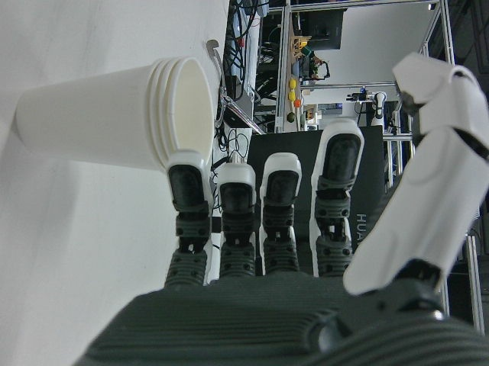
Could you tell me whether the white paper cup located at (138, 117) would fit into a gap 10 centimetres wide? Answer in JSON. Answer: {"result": true}
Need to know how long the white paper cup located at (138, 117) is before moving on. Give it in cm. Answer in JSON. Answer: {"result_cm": 14.0}
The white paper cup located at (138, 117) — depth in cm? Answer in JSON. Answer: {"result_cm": 21.4}
